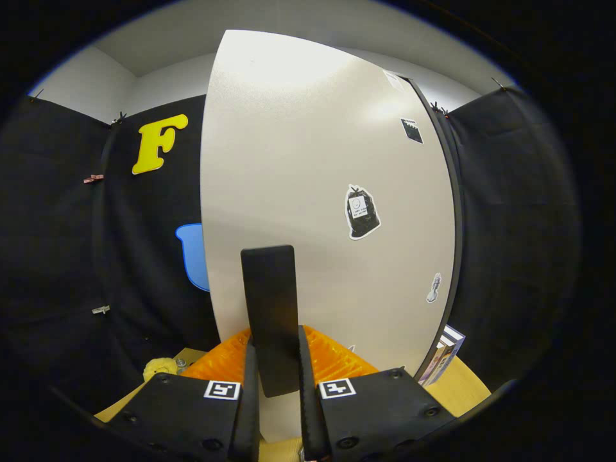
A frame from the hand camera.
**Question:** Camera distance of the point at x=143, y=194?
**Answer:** 64.3 centimeters.

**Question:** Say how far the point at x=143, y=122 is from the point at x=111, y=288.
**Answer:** 91.1 centimeters.

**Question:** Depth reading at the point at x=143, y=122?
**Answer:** 63.8 centimeters.

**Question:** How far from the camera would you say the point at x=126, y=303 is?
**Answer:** 59.2 centimeters.

